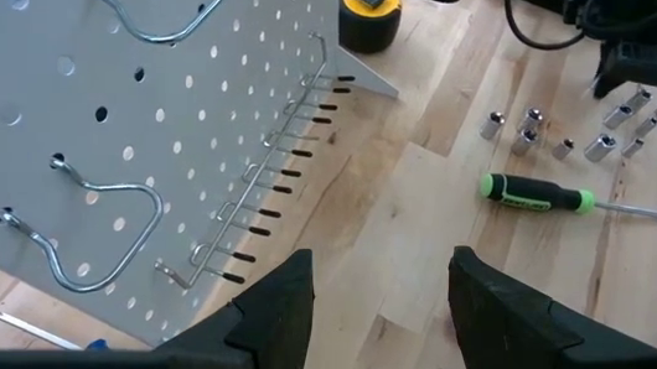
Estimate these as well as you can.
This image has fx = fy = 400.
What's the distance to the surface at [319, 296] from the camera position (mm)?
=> About 334 mm.
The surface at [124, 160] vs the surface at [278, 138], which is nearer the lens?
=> The surface at [124, 160].
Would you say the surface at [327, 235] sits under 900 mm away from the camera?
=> Yes.
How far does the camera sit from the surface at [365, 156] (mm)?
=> About 411 mm.
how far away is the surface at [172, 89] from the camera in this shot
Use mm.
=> About 202 mm.
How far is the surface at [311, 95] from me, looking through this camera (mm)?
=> About 375 mm.
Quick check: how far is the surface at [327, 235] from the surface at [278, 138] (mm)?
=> About 98 mm.
